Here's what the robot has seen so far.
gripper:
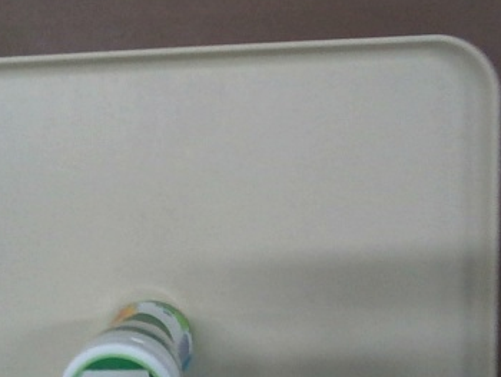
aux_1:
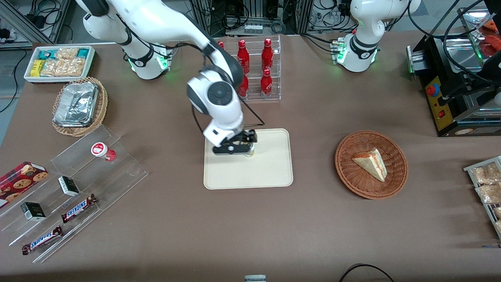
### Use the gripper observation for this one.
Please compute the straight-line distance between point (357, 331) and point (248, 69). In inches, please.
6.3 inches

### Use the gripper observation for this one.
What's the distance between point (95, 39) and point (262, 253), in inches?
6.0 inches

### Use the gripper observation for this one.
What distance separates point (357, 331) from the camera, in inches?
12.5 inches

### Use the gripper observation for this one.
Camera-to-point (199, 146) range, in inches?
12.3 inches

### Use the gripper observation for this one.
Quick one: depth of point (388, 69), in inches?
12.2 inches

